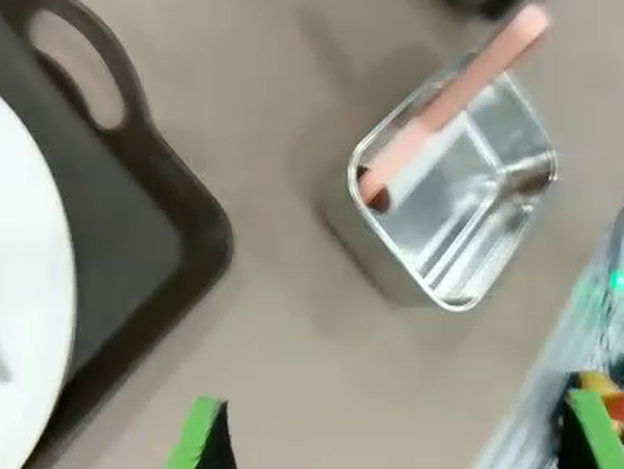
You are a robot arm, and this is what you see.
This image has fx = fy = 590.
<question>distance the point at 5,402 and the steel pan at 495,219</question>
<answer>About 36.1cm</answer>
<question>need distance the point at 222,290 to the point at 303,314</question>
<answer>About 5.5cm</answer>
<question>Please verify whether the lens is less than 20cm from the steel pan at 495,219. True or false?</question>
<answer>False</answer>
